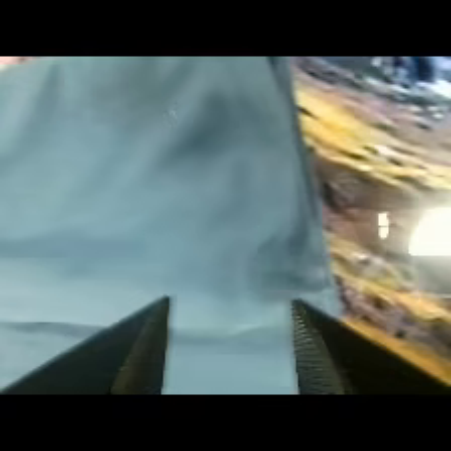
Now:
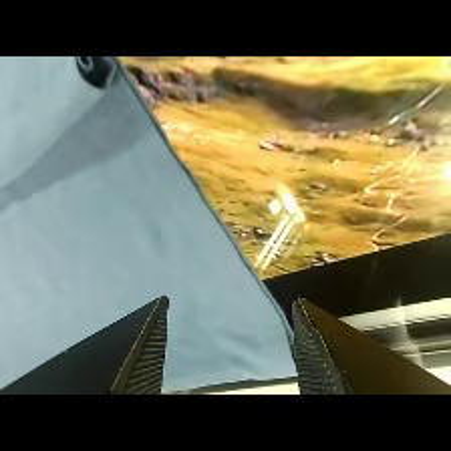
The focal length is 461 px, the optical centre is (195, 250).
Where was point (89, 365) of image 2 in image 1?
on the gripper
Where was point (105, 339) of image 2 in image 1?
on the gripper
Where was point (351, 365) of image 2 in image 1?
on the gripper
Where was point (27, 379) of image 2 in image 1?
on the gripper
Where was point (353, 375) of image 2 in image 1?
on the gripper
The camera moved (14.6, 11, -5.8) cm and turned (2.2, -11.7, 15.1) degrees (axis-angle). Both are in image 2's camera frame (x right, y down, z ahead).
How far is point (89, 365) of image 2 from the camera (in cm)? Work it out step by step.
Same point in image 1: it moves with the camera, so can't triangulate
Estimated depth ≈ 11.6 cm
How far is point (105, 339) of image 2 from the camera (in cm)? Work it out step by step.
Same point in image 1: it moves with the camera, so can't triangulate
Estimated depth ≈ 13.3 cm
